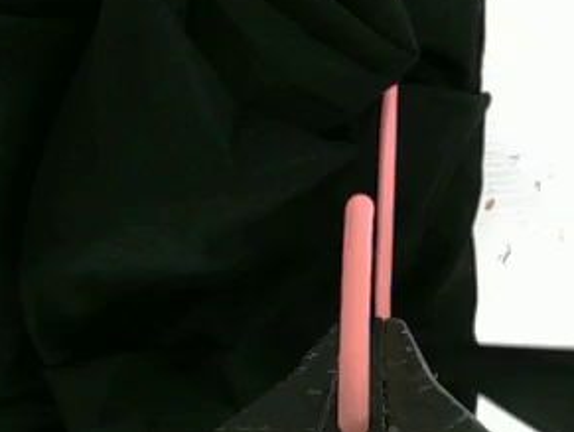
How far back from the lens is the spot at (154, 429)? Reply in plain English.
From the viewpoint of this photo, the spot at (154, 429) is 251 mm away.

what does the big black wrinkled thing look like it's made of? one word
Fabric

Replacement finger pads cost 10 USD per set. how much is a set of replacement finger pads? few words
10 USD per set

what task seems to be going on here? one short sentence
The gripper seems to be handling or picking up a piece of black cloth.

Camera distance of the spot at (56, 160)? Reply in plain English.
Measured from the camera, the spot at (56, 160) is 248 mm away.

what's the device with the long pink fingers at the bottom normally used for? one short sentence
It's used to grasp and hold objects.

